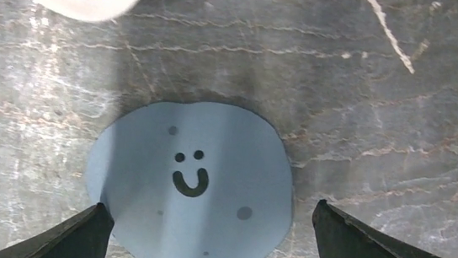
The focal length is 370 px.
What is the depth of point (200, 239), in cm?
16.5
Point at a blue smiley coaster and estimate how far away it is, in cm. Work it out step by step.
Position in the image: (188, 174)
Opposite edges: (87, 189), (291, 189)
Apparent span = 291 - 87 = 204 px
Physical span: about 8.6 cm
Depth = focal length * physical span / apparent span = 370 * 8.6 / 204 = 15.6 cm
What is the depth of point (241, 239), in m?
0.166
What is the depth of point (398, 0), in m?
0.128
